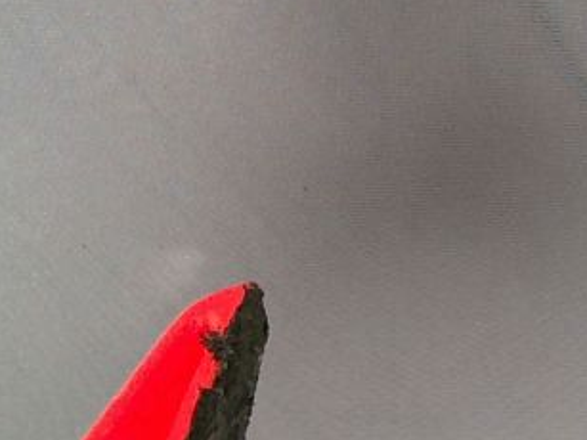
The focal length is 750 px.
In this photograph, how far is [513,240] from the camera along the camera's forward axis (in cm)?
21.0

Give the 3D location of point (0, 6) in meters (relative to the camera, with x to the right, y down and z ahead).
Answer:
(-0.072, -0.054, 0.196)

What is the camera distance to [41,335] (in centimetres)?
24.0

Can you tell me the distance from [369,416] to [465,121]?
0.104 m

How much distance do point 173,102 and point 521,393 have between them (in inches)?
5.46

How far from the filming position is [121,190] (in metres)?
0.215

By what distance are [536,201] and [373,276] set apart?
0.052m

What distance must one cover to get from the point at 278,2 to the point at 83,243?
9.0 centimetres

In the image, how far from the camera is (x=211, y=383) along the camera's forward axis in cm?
8.2

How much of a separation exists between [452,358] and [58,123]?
0.132 metres

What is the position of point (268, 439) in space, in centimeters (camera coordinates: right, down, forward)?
(-0.7, 7.0, 25.2)

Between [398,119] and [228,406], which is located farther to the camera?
[398,119]

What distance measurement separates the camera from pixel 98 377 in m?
0.245

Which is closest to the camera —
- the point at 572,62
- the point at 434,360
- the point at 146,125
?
the point at 572,62

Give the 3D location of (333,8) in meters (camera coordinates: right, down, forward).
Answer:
(0.010, -0.053, 0.185)

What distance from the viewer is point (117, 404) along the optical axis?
0.080 meters

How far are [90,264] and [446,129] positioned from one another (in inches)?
4.29

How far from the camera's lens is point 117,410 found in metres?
0.079

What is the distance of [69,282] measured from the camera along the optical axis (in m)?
0.231

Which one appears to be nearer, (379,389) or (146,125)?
(146,125)

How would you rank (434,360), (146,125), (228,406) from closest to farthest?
(228,406), (146,125), (434,360)

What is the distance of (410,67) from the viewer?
0.190m
